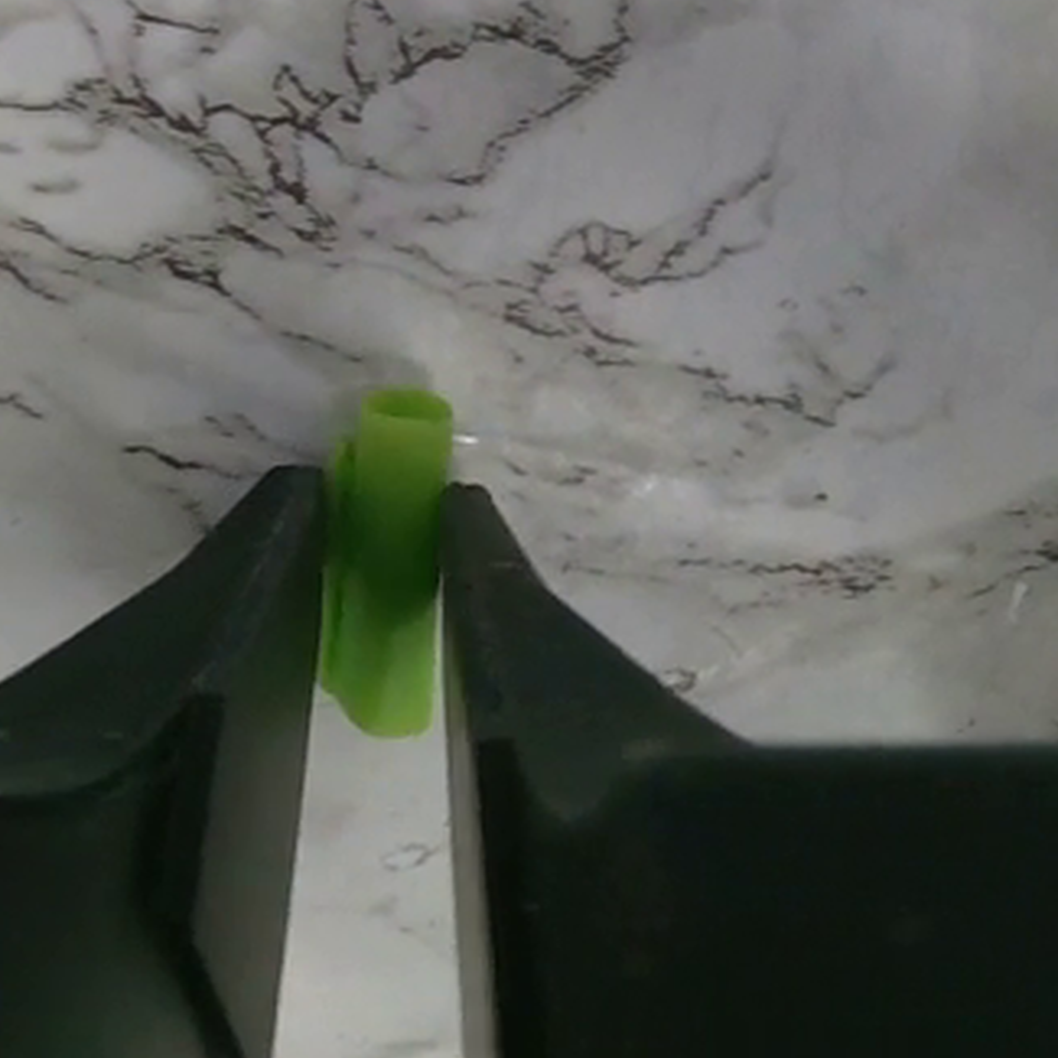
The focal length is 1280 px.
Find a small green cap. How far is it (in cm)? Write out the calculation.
Pixel: (389, 476)
Opposite edges: (372, 734), (395, 393)
Size in pixels = sqrt((395 - 372)^2 + (734 - 393)^2) = 342 px
Physical size ≈ 4.2 cm
Distance from the camera = focal length * physical size / size in pixels = 1280 * 4.2 / 342 = 15.7 cm
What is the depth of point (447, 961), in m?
0.183
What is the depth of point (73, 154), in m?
0.133
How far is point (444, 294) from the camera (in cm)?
14.6
